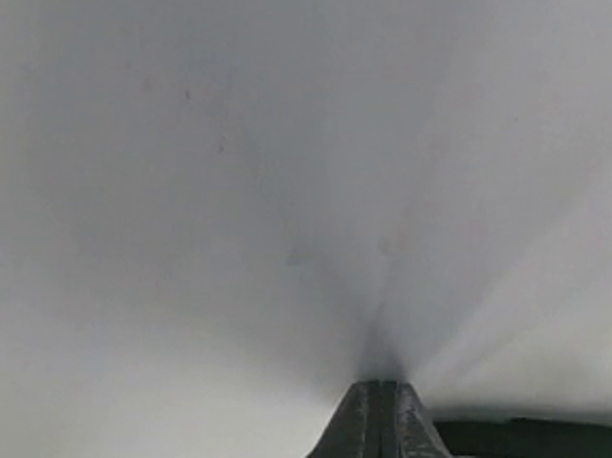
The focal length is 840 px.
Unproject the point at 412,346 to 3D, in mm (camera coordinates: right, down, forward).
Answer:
(18, 20, 140)

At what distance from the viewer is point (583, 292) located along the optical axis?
13.1cm

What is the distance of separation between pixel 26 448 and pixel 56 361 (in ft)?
0.085

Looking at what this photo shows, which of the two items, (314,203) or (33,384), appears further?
(33,384)

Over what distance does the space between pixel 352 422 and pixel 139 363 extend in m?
0.046

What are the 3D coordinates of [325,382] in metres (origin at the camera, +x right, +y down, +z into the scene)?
(0.003, 0.027, 0.147)

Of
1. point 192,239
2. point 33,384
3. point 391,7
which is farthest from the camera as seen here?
point 33,384

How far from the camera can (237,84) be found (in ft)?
0.385

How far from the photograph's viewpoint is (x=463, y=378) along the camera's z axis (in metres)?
0.144

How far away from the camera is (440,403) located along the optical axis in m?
0.148

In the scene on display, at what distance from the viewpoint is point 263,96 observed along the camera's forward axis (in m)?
0.118

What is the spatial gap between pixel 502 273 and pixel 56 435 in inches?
3.55

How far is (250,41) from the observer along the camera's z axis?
0.114 meters

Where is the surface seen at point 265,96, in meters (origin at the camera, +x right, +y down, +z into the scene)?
(-0.005, -0.018, 0.118)

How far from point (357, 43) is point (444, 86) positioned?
0.043 ft

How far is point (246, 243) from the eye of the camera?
5.20 inches

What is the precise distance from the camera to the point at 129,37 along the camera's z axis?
115 millimetres

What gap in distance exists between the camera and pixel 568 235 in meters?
0.125

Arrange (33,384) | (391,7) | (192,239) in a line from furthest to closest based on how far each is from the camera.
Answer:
(33,384), (192,239), (391,7)

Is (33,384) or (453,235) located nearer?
(453,235)

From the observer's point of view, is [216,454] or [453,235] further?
[216,454]

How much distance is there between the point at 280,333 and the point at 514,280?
0.040 meters
